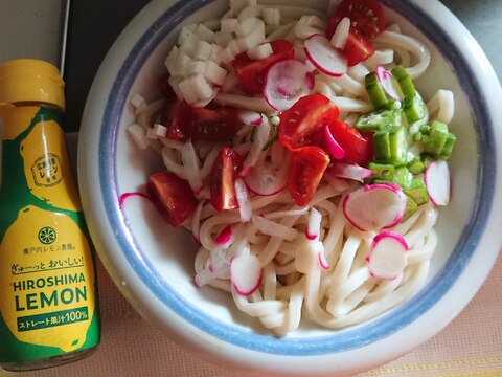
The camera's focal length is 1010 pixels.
(1) Estimate the radish slice at column 374, row 206's real width, not how big it looks in the image.
Solution: It's about 20 mm across.
(2) Measure longest side of the radish slice at column 374, row 206.
Solution: That's around 28 mm.
(3) Estimate the distance from the camera to the radish slice at column 374, row 206.
Solution: 449 mm from the camera.
